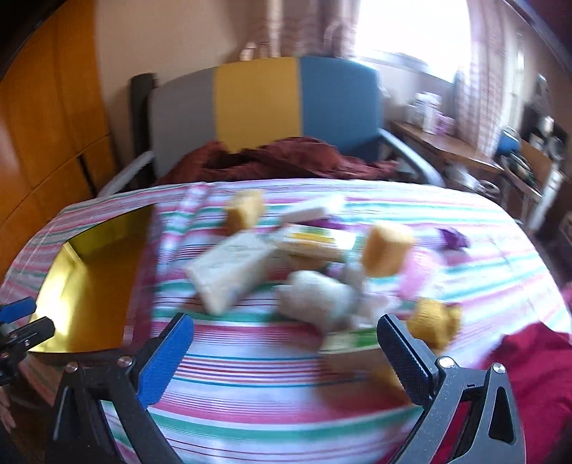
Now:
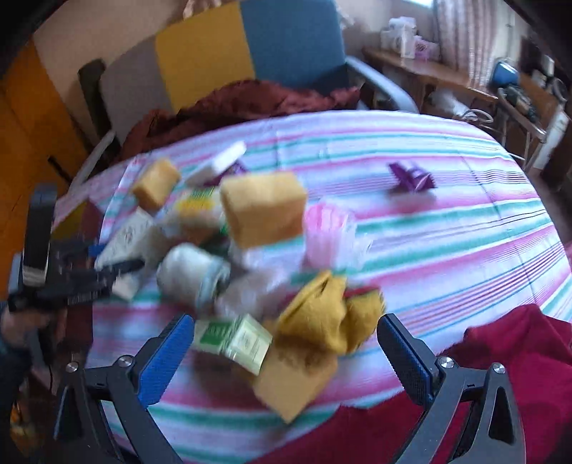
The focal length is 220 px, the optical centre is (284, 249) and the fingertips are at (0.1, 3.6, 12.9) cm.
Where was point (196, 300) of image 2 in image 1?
[330, 316]
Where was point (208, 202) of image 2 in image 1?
[328, 238]
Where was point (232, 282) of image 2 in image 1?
[361, 302]
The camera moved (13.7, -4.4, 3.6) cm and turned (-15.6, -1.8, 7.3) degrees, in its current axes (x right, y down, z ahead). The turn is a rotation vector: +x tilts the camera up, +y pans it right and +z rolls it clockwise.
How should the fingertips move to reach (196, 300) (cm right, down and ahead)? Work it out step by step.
Match in image 1: (330, 316)
Lens distortion: too large to triangulate
Depth by eye: about 18.4 cm
Right of the camera: about -8.0 cm
Down from the camera: about 4.6 cm
From the fingertips = (right, down, depth) - fingertips = (-8.0, 4.6, 18.4) - (0.1, 3.6, 12.9) = (-8.1, 1.0, 5.5) cm
Would closing now pinch that exact spot? no
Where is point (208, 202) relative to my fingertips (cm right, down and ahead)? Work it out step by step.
Match in image 1: (328, 238)
Lens distortion: small
With the camera's turn undone = (328, 238) rotated by (15.6, 1.8, -7.3) degrees = (332, 169)
Disparity in x = 332 - 208 = 124 px
Pixels from centre = 332 - 284 = 48 px
Depth = (focal length * move right - pixels from centre * move ahead) / disparity = (220 * 13.7 - 48 * 3.6) / 124 = (3014 - 172.8) / 124 = 2841.2 / 124 = 22.9 cm
Right of the camera: about -8.5 cm
Down from the camera: about -5.2 cm
From the fingertips = (right, down, depth) - fingertips = (-8.5, -5.2, 22.9) - (0.1, 3.6, 12.9) = (-8.6, -8.8, 10.0) cm
Would closing now pinch that exact spot? no
